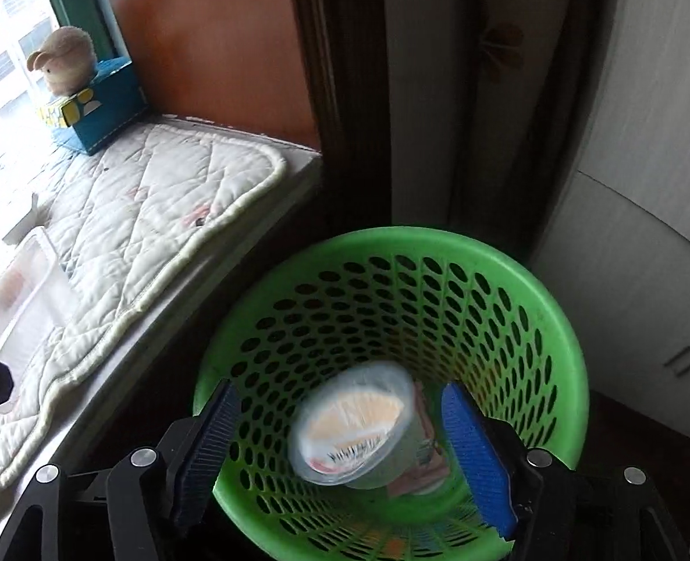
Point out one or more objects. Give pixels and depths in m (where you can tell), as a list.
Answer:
- blurred plastic cup (353,430)
- basket (397,261): 0.313 m
- white cabinet (687,209)

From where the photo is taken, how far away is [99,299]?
0.724ft

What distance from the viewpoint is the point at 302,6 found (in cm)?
18.7

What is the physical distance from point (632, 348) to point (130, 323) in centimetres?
72.4

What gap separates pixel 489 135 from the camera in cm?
50.5

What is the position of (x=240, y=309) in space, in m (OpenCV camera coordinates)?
(-0.083, 0.023, 0.278)

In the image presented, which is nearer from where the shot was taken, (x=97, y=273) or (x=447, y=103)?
(x=97, y=273)

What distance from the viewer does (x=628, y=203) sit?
0.337 m

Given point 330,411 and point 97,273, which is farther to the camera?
point 330,411

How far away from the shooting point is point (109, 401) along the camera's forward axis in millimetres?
195

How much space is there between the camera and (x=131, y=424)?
217mm

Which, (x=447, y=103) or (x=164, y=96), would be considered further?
(x=447, y=103)

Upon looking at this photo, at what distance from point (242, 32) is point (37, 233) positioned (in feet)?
1.023

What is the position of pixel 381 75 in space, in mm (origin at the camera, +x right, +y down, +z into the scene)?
(32, -181, 278)

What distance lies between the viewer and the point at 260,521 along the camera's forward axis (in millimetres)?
175

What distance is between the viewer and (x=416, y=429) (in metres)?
0.367

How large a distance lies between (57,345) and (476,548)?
0.308 m

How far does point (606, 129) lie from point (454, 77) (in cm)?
22.5
